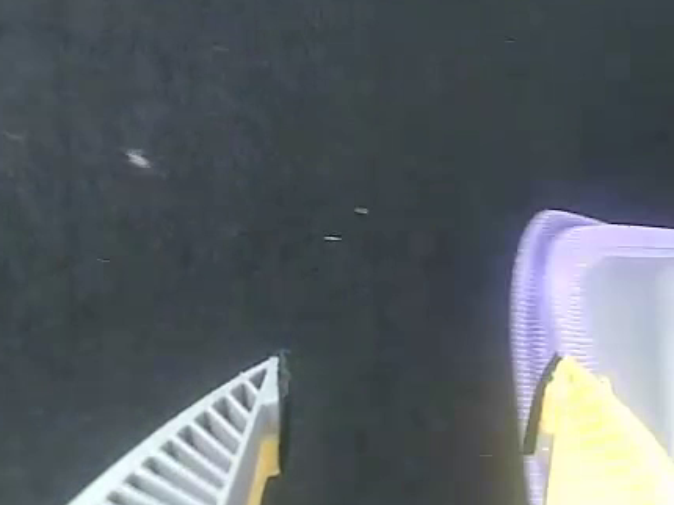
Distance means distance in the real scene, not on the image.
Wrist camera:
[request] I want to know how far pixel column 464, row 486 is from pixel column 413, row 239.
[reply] 9.1 centimeters.
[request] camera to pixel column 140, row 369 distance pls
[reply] 26.4 centimeters.
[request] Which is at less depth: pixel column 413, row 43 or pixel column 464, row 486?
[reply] Pixel column 464, row 486.
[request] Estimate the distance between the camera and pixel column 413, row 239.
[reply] 26.7 centimeters.
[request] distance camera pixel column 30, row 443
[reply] 26.1 centimeters.
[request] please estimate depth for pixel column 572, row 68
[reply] 27.8 centimeters.
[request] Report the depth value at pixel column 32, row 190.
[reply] 28.3 centimeters.
